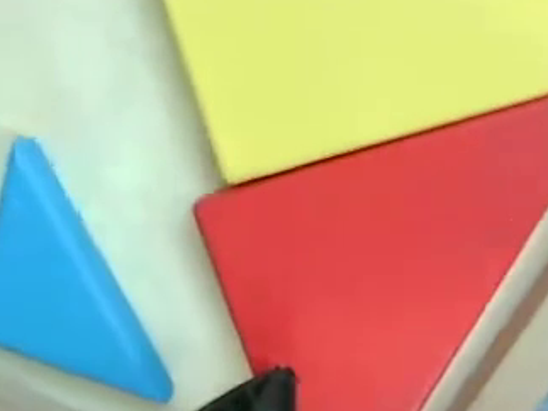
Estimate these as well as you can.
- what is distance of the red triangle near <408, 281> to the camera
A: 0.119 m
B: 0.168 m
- A
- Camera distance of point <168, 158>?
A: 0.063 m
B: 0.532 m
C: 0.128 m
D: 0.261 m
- C
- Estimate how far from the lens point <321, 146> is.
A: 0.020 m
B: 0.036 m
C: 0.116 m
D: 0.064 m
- C
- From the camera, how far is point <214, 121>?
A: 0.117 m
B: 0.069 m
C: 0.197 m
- A
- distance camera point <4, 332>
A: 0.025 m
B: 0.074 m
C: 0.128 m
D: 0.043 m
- C
